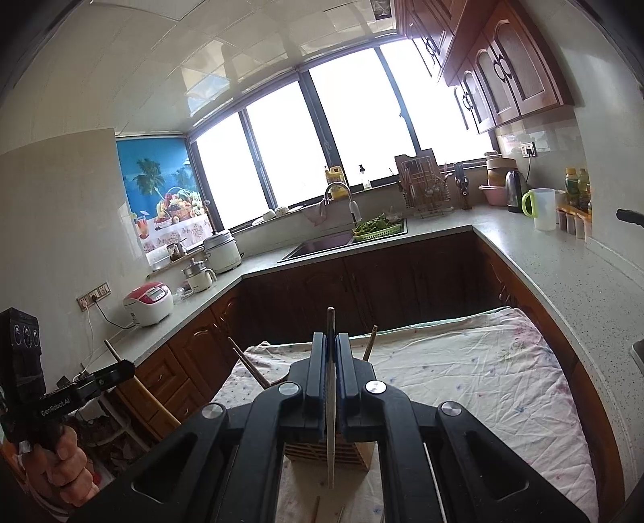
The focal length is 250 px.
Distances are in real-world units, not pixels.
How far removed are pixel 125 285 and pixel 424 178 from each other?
2062 millimetres

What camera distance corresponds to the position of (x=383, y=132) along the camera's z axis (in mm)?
1650

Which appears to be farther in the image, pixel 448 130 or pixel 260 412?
pixel 448 130

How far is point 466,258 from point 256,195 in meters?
1.850

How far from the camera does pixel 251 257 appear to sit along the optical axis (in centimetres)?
209.1

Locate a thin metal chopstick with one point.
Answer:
(331,402)

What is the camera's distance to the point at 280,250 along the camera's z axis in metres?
1.964

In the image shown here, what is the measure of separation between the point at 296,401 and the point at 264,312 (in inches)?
65.38

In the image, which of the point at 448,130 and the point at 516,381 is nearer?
the point at 516,381

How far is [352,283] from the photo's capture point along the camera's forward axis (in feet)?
4.558

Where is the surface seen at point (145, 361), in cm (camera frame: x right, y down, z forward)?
(-82.4, 38.6, 84.8)

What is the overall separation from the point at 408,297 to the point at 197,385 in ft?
4.119

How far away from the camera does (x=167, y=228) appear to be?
1773mm

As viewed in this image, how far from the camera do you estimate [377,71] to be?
4.720 feet

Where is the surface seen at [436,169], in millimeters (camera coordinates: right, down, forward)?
(687, -677, 1359)

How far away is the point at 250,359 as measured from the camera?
68.3 centimetres

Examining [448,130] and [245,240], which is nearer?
[448,130]

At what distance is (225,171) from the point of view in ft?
7.066
